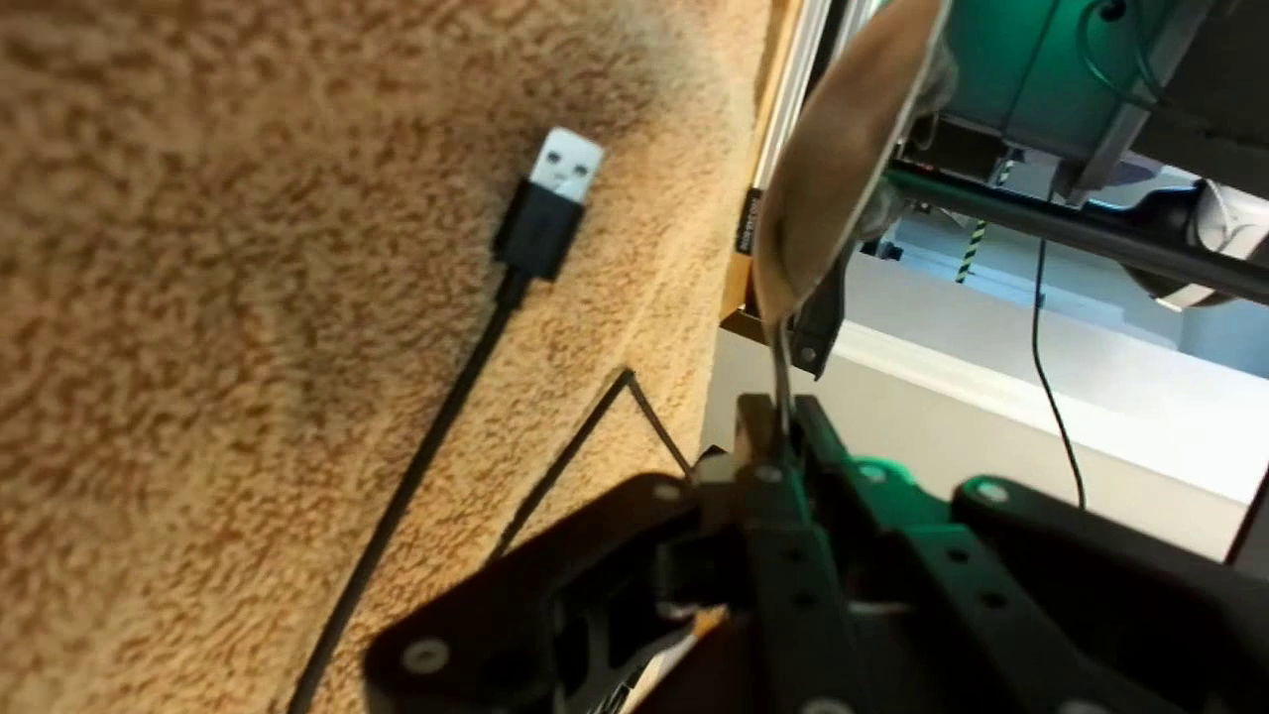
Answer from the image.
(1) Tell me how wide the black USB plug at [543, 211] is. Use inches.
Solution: Around 0.6 in.
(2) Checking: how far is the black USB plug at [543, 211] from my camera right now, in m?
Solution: Around 0.148 m.
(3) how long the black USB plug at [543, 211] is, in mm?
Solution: Around 38 mm.
